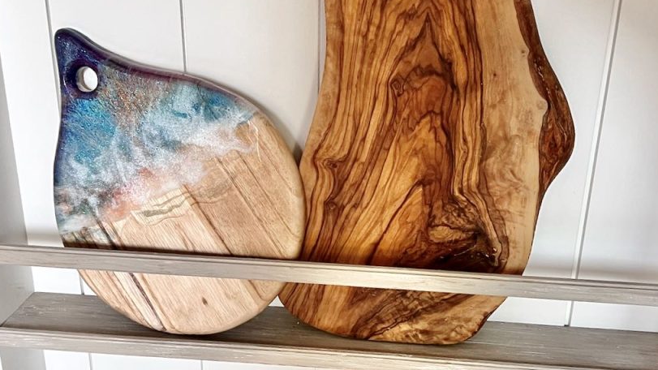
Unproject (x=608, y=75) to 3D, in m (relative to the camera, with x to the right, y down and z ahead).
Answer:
(0.30, -0.12, 0.64)

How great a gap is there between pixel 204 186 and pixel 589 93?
435 mm

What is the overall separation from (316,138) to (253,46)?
13 cm

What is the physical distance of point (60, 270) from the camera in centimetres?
79

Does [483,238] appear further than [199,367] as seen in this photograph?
No

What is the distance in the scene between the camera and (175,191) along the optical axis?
0.69 meters

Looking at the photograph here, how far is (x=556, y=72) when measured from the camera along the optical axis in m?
0.64

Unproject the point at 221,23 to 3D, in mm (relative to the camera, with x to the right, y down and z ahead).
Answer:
(-118, -178, 667)

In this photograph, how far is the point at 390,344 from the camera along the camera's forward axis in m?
0.69

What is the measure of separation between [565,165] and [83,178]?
0.55 meters

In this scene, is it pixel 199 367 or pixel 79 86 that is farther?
pixel 199 367

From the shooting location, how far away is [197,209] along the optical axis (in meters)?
0.68

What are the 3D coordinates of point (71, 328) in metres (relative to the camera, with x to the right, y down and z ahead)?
(-0.30, 0.17, 0.72)

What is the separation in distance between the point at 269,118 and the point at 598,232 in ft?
1.32

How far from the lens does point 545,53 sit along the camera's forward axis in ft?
2.08

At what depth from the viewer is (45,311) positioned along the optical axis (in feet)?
2.48

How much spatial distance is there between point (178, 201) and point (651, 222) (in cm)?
54

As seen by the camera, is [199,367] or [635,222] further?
[199,367]

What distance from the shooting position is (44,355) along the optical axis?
83cm

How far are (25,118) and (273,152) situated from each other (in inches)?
12.2

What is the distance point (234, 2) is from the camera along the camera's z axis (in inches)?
25.9
